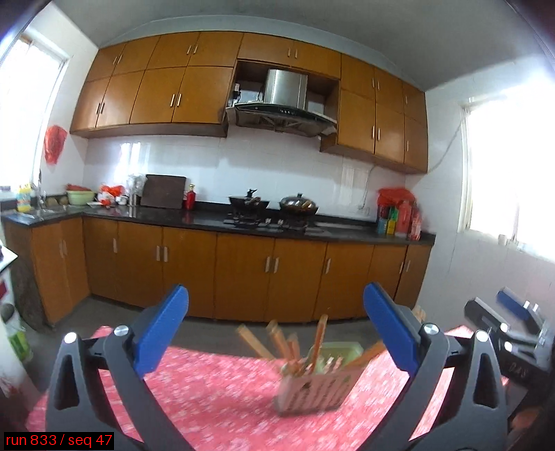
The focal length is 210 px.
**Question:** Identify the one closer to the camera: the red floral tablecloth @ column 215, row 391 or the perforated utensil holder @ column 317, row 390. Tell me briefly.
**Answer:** the perforated utensil holder

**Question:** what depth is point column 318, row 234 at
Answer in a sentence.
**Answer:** The camera is 4.9 feet from point column 318, row 234.

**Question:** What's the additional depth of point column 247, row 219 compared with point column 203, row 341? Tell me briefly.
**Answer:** Roughly 1.3 feet farther from the camera.

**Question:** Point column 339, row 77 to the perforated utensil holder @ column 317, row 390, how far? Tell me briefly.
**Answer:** Roughly 6.6 feet.

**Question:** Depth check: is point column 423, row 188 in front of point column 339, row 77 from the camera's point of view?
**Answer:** no

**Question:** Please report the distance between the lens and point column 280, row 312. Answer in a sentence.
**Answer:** It's 4.9 feet away.

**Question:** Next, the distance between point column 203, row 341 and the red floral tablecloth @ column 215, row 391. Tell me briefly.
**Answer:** approx 3.4 feet

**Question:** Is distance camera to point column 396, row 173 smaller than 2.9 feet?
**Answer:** no

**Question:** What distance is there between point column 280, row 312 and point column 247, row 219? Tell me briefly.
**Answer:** Around 2.4 feet.

